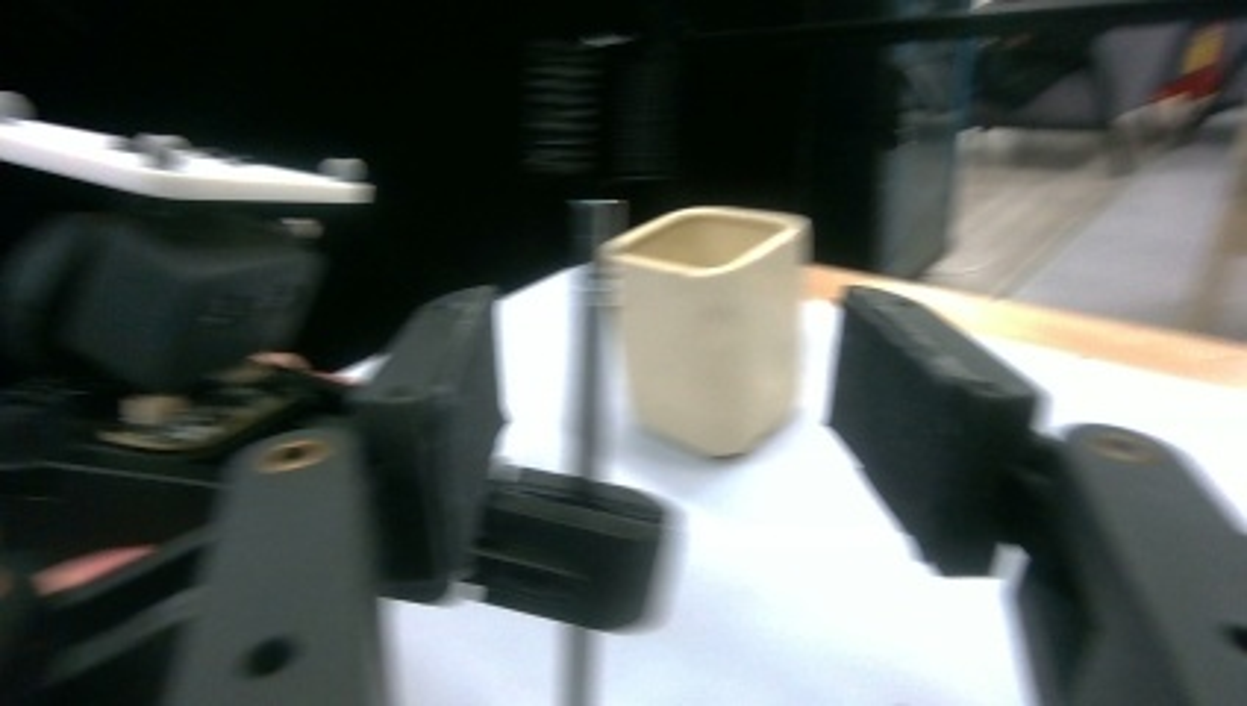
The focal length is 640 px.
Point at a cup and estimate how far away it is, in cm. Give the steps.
Position in the image: (689, 389)
Endpoints: (689, 447), (708, 206)
Size in the image = √((708 - 689)² + (447 - 206)²) = 242 px
Physical size ≈ 12.8 cm
Distance from the camera = focal length · physical size / size in the image = 640 · 12.8 / 242 = 33.9 cm
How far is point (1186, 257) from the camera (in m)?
1.985
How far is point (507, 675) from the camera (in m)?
0.240
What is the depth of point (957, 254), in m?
2.215
